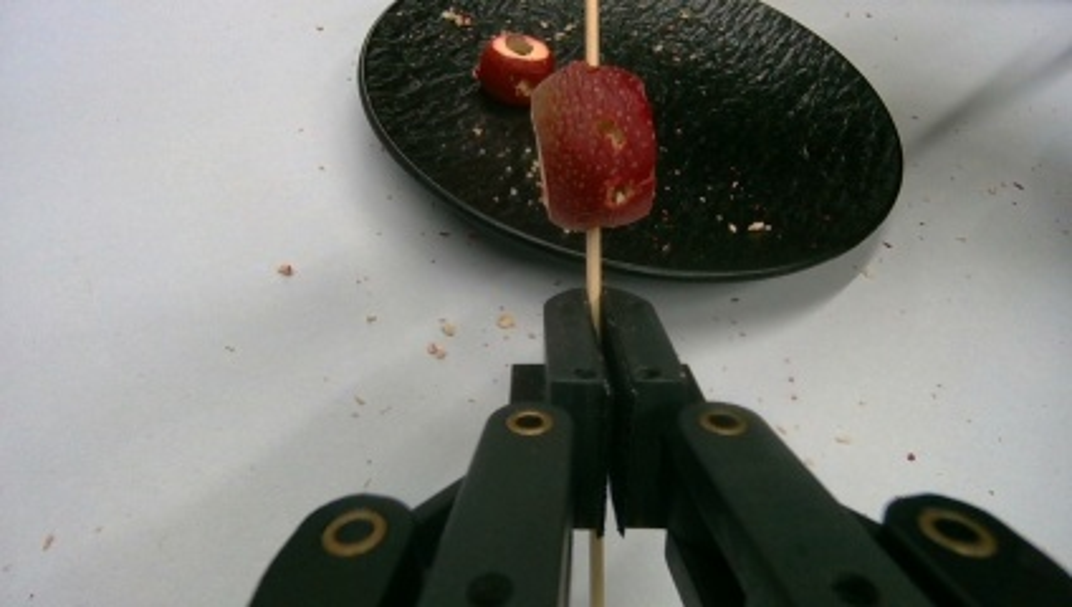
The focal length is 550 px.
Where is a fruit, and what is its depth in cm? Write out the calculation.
Location: (592, 125)
Endpoints: (584, 60), (607, 225)
Apparent size = √((607 - 584)² + (225 - 60)²) = 167 px
Physical size ≈ 2.4 cm
Depth = focal length × physical size / apparent size = 550 × 2.4 / 167 = 7.9 cm
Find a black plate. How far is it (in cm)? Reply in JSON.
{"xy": [779, 145], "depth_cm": 21.7}
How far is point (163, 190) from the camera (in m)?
0.180
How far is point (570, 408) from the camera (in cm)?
7.8
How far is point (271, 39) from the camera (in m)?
0.240
